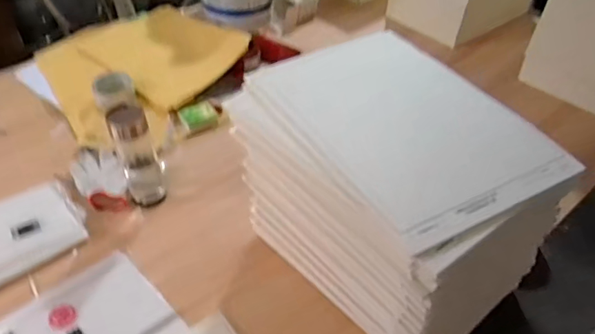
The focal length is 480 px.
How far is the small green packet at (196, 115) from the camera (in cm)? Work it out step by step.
Edges: (179, 124), (219, 110)
Physical size ≈ 9.6 cm
Size in pixels = sqrt((219 - 179)^2 + (124 - 110)^2) = 42 px
Depth = focal length * physical size / size in pixels = 480 * 9.6 / 42 = 109.7 cm
